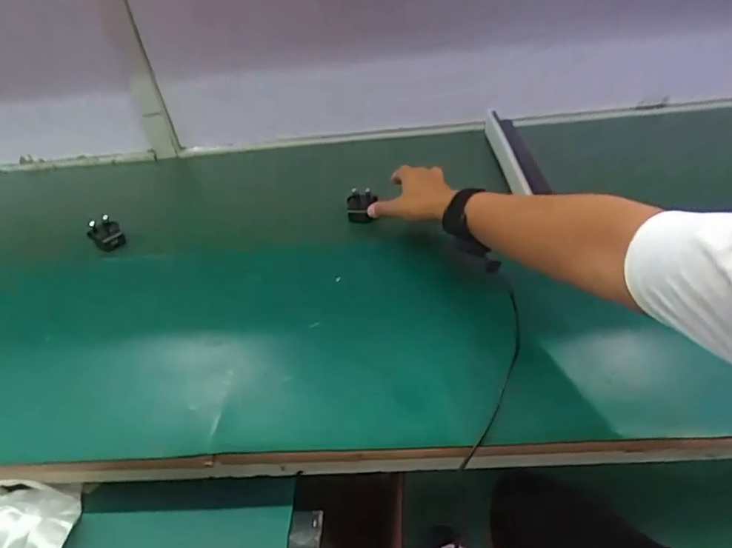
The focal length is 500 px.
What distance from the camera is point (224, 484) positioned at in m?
0.511

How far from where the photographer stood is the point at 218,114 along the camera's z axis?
1.263 m

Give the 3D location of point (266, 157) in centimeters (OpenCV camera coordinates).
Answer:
(-20.5, -24.0, 103.3)

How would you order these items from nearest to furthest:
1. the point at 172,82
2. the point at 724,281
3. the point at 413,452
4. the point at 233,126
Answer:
1. the point at 724,281
2. the point at 413,452
3. the point at 172,82
4. the point at 233,126

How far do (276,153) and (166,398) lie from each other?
61.3 centimetres

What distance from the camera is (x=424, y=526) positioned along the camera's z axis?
107.6 centimetres

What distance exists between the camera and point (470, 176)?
105.9 centimetres

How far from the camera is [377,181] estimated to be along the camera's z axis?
1081mm

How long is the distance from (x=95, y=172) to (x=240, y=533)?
34.85 inches

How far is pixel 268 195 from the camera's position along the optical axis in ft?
3.558

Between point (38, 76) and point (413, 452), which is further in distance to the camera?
point (38, 76)

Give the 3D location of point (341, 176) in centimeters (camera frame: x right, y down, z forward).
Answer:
(-5.1, -20.7, 106.5)

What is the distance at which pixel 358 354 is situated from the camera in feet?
1.904

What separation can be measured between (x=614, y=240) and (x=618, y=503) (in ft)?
1.102

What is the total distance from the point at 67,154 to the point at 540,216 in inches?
40.39

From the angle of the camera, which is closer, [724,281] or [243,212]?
[724,281]

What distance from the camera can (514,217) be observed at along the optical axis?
0.520 metres

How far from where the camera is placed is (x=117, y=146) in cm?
104.6

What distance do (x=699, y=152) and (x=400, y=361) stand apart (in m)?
0.762

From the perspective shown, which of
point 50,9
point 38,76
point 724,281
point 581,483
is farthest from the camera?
point 38,76

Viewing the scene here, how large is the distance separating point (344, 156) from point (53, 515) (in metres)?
0.759

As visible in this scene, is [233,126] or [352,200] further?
[233,126]

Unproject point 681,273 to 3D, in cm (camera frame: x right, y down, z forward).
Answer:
(21.2, 0.0, 33.6)
